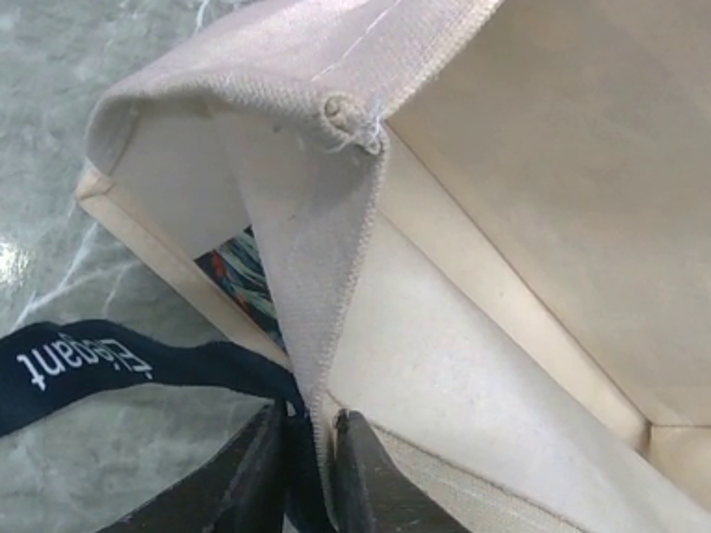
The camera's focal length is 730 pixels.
Identify the one closer to the camera: the spot at [223, 506] or the spot at [38, 65]. Reply in plain English. The spot at [223, 506], by the look of it.
depth check: the navy strap @ [52, 376] vs the spot at [427, 132], which is farther
Reply in plain English. Probably the spot at [427, 132].
How far away from the viewer does the spot at [54, 99] sit? Reply in plain English. That's 32.5cm.
Can you estimate how far the spot at [38, 65] is from the navy strap @ [52, 376]? Reply in plain English. They're about 13.6cm apart.
Let me know the depth of the spot at [147, 368]. Reply in plain English. I'd say 32.4cm.
